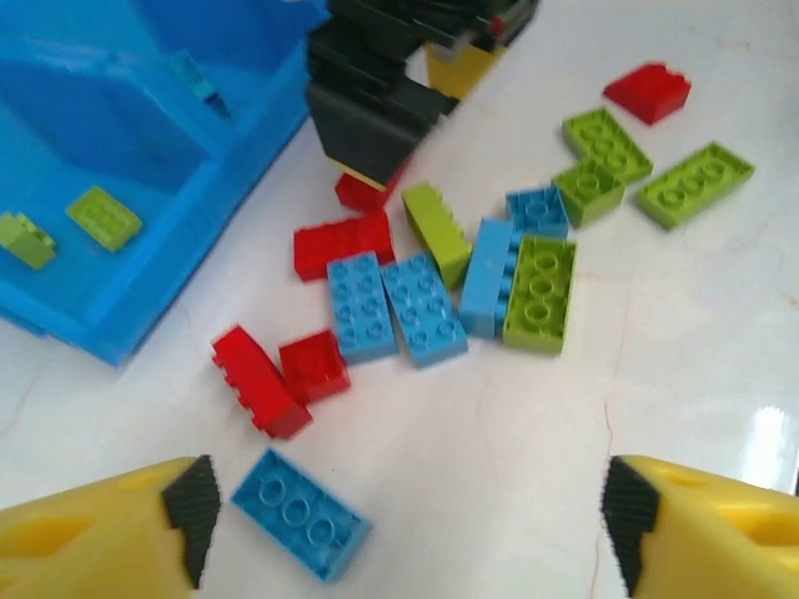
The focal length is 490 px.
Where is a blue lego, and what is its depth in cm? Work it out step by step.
Position in the image: (300, 512)
Edge pixels: (247, 476), (352, 557)
Apparent size = √((352 − 247)² + (557 − 476)²) = 133 px
Actual size ≈ 6.4 cm
Depth = focal length × actual size ÷ apparent size = 490 × 6.4 ÷ 133 = 23.6 cm
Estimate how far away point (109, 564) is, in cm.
6.3
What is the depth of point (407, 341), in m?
0.270
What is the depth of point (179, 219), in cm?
30.1
